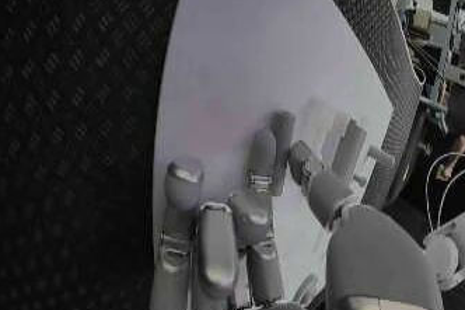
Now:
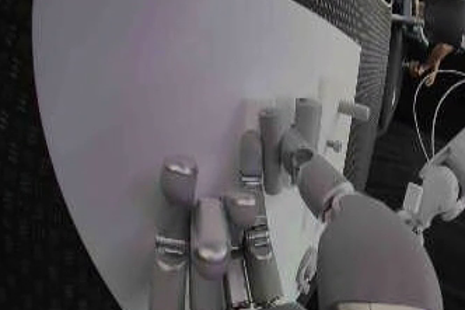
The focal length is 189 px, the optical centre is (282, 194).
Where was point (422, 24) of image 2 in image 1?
[445, 112]
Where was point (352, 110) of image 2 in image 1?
[378, 155]
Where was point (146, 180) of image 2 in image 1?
[232, 104]
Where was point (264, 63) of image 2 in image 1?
[332, 78]
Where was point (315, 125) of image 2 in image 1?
[358, 144]
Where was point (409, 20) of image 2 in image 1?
[434, 105]
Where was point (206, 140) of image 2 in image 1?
[282, 108]
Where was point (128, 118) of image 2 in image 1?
[241, 46]
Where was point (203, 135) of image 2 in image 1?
[281, 102]
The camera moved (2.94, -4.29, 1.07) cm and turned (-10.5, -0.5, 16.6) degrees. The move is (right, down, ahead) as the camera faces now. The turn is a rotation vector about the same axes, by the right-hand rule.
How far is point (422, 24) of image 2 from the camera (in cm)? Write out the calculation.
Match in image 1: (445, 112)
Lens distortion: too large to triangulate
Depth ≈ 70.2 cm
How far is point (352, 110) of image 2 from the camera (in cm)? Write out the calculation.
Match in image 1: (378, 155)
Lens distortion: too large to triangulate
Depth ≈ 22.9 cm
